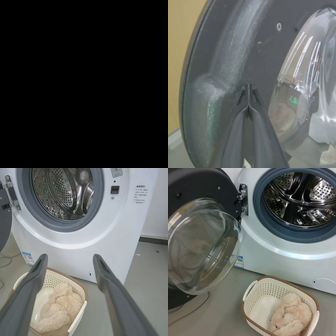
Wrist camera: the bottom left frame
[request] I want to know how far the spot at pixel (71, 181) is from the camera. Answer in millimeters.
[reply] 711
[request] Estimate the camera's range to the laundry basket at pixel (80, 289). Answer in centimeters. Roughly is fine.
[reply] 48
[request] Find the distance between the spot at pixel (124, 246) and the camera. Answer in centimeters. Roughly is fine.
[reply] 44
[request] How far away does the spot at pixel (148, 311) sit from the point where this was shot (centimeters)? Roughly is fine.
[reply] 55
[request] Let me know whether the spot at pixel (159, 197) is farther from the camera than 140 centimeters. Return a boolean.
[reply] False
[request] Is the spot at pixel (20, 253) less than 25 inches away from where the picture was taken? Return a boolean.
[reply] False
